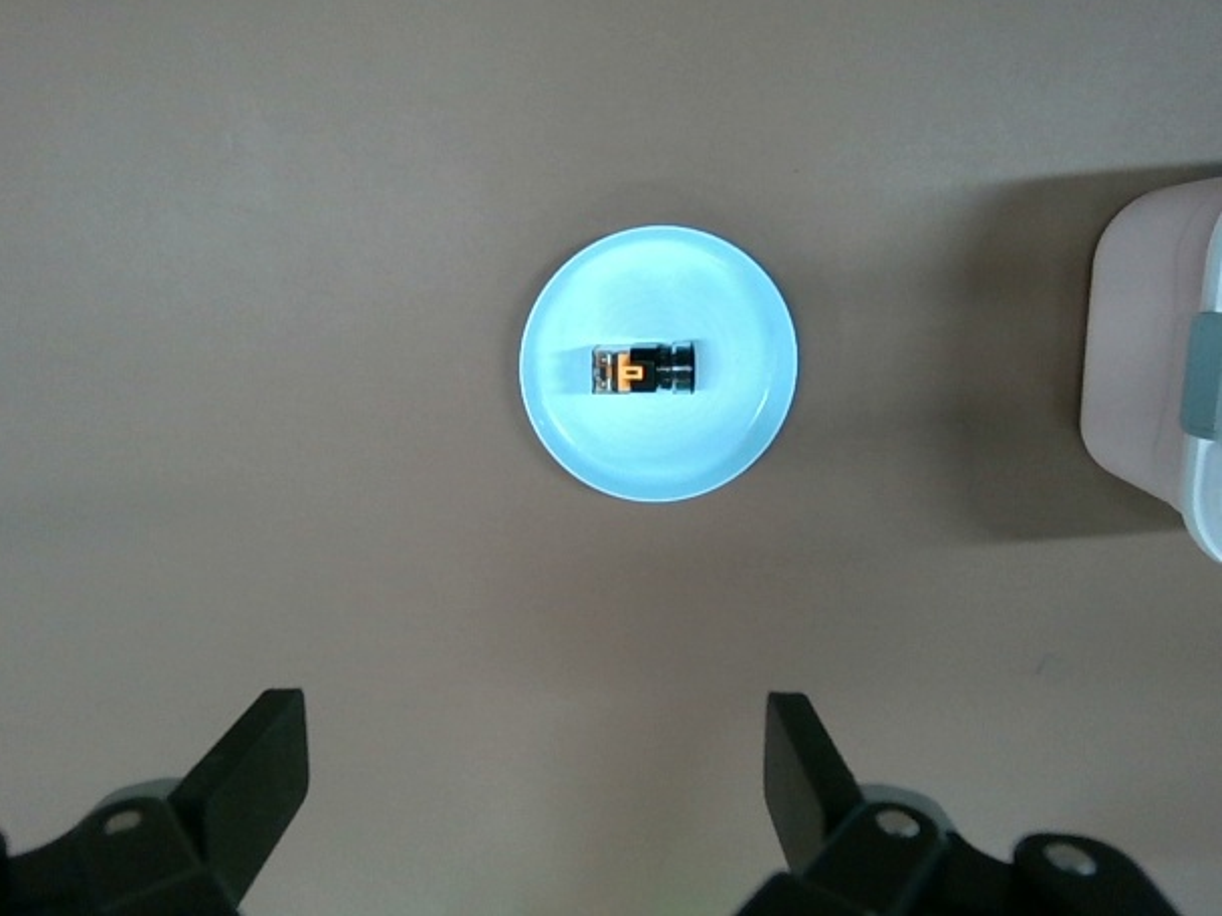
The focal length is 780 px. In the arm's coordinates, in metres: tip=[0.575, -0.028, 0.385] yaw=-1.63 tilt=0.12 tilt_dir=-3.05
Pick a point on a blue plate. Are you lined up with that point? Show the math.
Blue plate: at (578, 433)
Going straight down, the gripper lands at: (559, 417)
Gap right in the picture ~ 0.013 m
Gap up in the picture ~ -0.012 m
Picture right, in the arm's axes = (cos(yaw), sin(yaw)) = (cos(-1.63), sin(-1.63)) = (-0.059, -0.998)
Picture up, in the arm's axes = (-sin(yaw), cos(yaw)) = (0.998, -0.059)
Move = gap right * picture right + gap up * picture up = 0.013 * (-0.059, -0.998) + (-0.012) * (0.998, -0.059) = (-0.013, -0.012) m
New position = tip + move = (0.575, -0.028) + (-0.013, -0.012) = (0.562, -0.040) m
Distance to move = sqrt((-0.013)**2 + (-0.012)**2) = 0.018 m
Lined up (within 0.02 m)? 0.018 < 0.02, so yes
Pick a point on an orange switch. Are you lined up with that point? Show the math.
Orange switch: at (645, 369)
Going straight down, the gripper lands at: (559, 417)
Gap right in the picture ~ 0.057 m
Gap up in the picture ~ 0.035 m
Picture right, in the arm's axes = (cos(yaw), sin(yaw)) = (cos(-1.63), sin(-1.63)) = (-0.059, -0.998)
Picture up, in the arm's axes = (-sin(yaw), cos(yaw)) = (0.998, -0.059)
Move = gap right * picture right + gap up * picture up = 0.057 * (-0.059, -0.998) + 0.035 * (0.998, -0.059) = (0.032, -0.059) m
New position = tip + move = (0.575, -0.028) + (0.032, -0.059) = (0.607, -0.087) m
Distance to move = sqrt(0.032**2 + (-0.059)**2) = 0.067 m
Lined up (within 0.02 m)? 0.067 >= 0.02, so no
